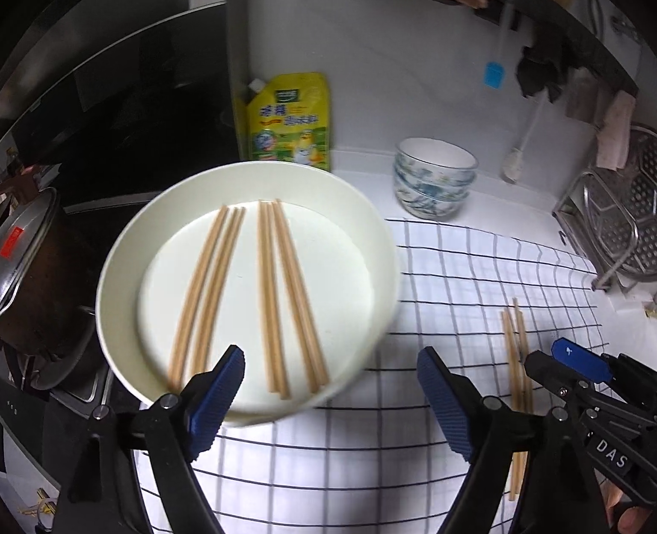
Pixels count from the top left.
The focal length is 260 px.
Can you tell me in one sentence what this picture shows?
Gripper jaws with blue pads reach over a kitchen counter where a large round white vessel holds several wooden chopsticks.
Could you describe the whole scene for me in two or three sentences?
This is a kitchen counter with a white and dark checked cloth spread over it, with a wide cream-white vessel holding wooden chopsticks and more chopsticks lying on the cloth. Behind them are a yellow pouch with a spout and a stack of patterned bowls against a pale wall, with utensils hanging above. A dark stove with a lidded pot is on the left, and black grippers with blue pads come in from the bottom and right.
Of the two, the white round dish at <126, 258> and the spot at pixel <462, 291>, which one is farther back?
spot at pixel <462, 291>
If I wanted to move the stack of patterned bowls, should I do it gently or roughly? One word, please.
Gently
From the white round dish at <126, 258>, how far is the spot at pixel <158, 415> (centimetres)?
24.4
